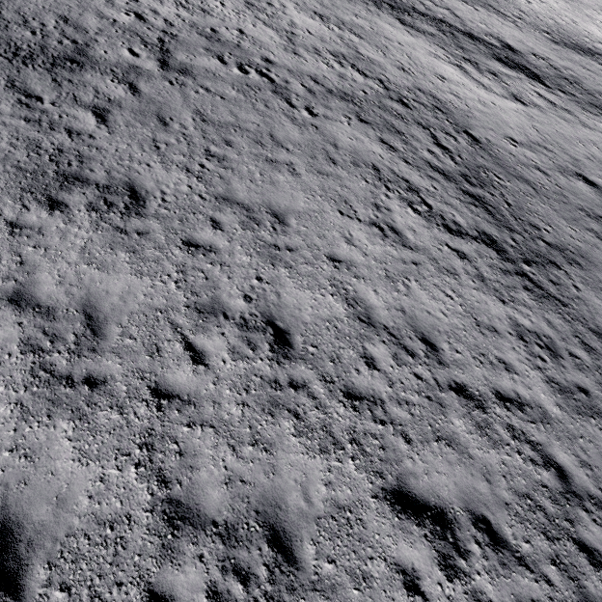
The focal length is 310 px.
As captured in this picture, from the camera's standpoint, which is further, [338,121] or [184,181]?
[338,121]

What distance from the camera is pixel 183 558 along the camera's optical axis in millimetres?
5012

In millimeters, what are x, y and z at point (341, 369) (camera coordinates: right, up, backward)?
(969, -1665, -7419)

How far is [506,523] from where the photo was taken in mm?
6271

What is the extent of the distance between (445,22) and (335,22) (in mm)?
13027

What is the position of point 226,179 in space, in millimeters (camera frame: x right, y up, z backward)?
(-2458, 3986, -10228)

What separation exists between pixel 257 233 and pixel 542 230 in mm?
11816

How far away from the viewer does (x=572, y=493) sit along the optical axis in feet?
22.6

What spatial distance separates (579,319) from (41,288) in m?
15.5

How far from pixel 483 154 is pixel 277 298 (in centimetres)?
1381

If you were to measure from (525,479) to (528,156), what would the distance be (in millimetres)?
16271

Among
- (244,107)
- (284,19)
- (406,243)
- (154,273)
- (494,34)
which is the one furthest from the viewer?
(494,34)

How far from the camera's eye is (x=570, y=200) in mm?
14570

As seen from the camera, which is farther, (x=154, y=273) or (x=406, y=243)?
(x=406, y=243)

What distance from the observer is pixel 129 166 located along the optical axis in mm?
9616

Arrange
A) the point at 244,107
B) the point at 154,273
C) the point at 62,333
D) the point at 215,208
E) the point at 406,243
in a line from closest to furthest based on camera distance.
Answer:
the point at 62,333
the point at 154,273
the point at 215,208
the point at 406,243
the point at 244,107

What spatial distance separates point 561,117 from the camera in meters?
20.4

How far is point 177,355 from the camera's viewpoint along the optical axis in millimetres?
6808

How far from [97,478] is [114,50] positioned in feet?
52.7

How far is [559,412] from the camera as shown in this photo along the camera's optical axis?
26.3 feet

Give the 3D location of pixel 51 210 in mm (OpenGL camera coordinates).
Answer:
(-6534, 2362, -8161)

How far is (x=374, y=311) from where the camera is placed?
28.3 ft
